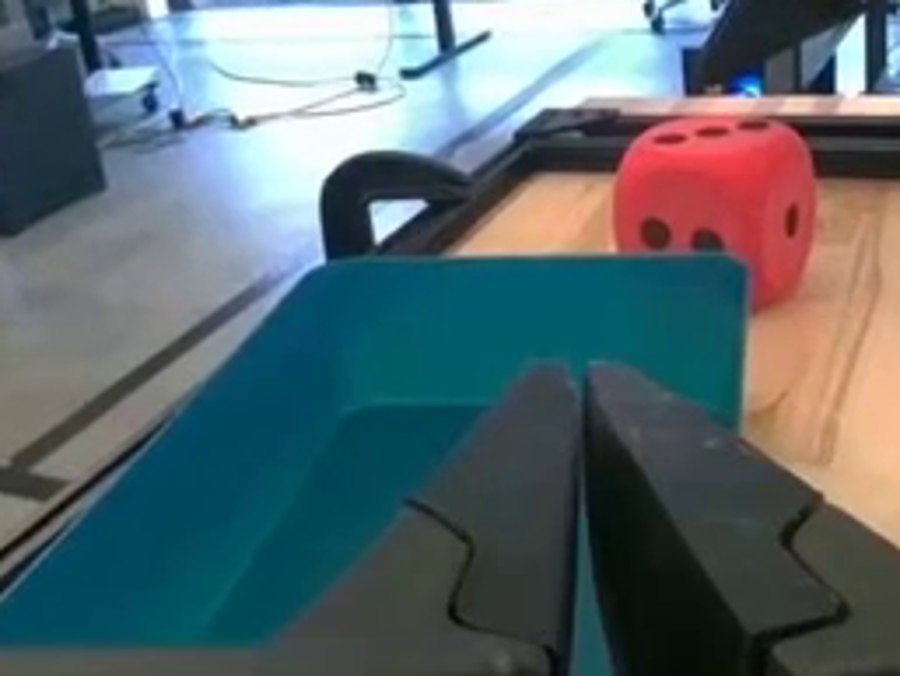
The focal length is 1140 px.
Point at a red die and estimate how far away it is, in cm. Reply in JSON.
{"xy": [712, 176], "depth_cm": 53.7}
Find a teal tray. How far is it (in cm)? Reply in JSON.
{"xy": [246, 509], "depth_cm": 41.6}
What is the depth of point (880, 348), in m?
0.50
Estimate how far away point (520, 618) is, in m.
0.06
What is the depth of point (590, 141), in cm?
79.0
